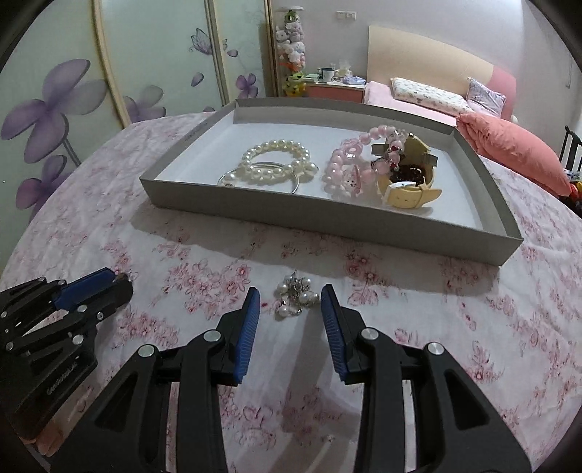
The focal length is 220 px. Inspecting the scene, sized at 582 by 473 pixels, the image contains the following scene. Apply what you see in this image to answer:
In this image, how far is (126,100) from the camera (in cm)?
63.1

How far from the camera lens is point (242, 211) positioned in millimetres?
159

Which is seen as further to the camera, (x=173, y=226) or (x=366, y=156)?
(x=366, y=156)

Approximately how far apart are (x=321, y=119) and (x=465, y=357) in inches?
11.79

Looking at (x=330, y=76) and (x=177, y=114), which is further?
(x=330, y=76)

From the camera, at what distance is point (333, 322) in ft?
0.29

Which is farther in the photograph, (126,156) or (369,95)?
(369,95)

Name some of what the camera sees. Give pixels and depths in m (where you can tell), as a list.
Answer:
- cream watch (407, 189): 0.151 m
- grey tray (327, 222): 0.143 m
- thin silver bangle (296, 185)

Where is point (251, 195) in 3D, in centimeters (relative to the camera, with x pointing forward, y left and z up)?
(14.1, 2.5, 2.6)

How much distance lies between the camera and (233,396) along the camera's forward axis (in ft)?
0.30

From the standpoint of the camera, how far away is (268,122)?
0.938ft

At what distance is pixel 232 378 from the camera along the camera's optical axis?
6.2 centimetres

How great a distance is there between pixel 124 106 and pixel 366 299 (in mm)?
1024

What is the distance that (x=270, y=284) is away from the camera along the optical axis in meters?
0.13

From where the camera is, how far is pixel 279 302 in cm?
12.6

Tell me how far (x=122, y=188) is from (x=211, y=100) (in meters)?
1.28

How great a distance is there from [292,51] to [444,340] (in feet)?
6.73

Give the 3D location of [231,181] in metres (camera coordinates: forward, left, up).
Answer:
(0.189, 0.052, 0.048)
